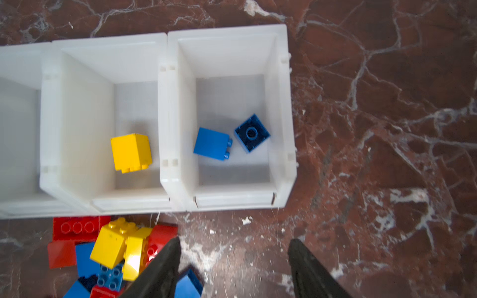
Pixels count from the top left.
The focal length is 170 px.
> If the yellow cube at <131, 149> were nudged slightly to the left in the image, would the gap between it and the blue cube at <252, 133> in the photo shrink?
no
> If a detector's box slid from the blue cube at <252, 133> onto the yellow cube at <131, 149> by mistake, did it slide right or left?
left
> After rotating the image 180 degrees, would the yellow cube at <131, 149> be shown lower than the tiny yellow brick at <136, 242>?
yes
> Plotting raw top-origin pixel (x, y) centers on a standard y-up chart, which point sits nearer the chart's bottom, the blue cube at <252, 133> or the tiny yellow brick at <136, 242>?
the blue cube
